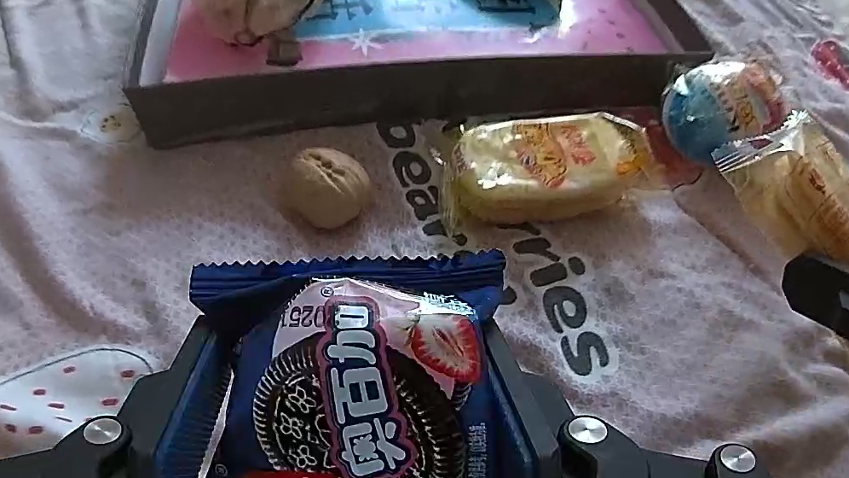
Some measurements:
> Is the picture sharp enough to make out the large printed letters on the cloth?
Yes, they're readable.
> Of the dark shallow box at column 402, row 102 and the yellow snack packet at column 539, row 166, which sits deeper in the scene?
the dark shallow box
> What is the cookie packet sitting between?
It is between the two black jaws of the gripper.
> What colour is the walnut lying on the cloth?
The walnut is light tan.
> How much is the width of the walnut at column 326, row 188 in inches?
1.4 inches
